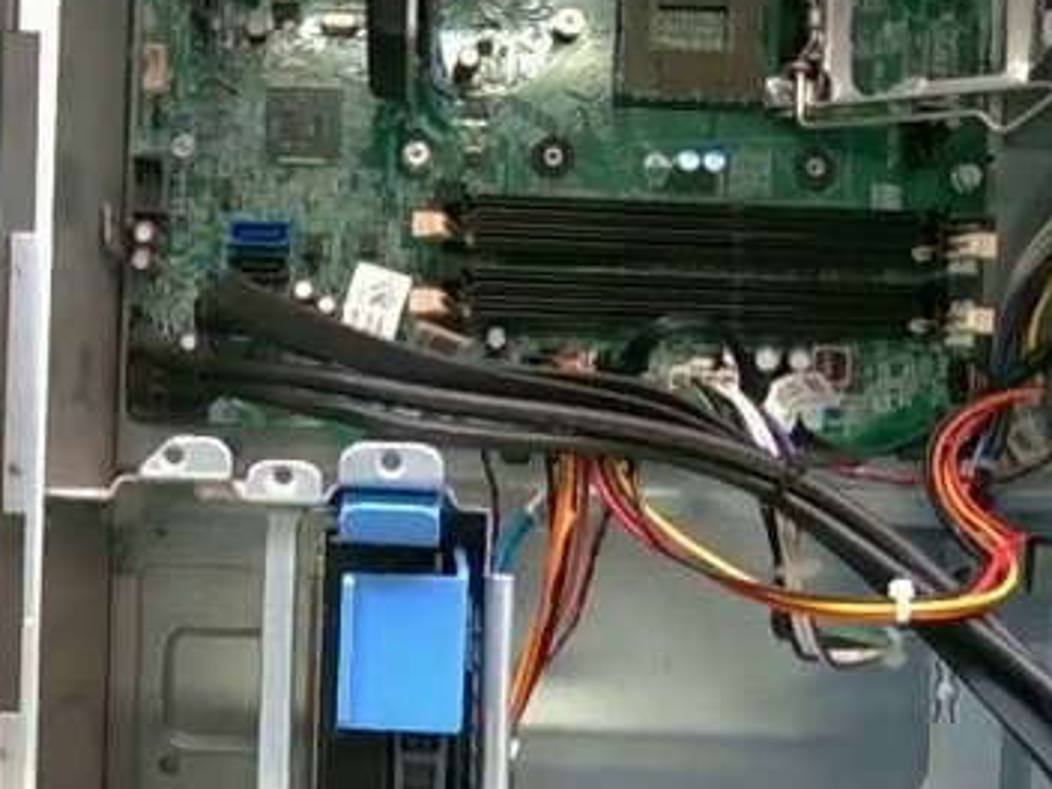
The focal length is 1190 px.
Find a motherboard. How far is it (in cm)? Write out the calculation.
Position in the image: (476, 58)
Opposite edges: (134, 93), (985, 123)
Size in pixels = √((985 - 134)² + (123 - 93)²) = 852 px
Physical size ≈ 24.4 cm
Depth = focal length × physical size / size in pixels = 1190 × 24.4 / 852 = 34.1 cm
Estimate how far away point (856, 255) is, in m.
0.333
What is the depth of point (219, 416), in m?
0.338
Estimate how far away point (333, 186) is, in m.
0.337
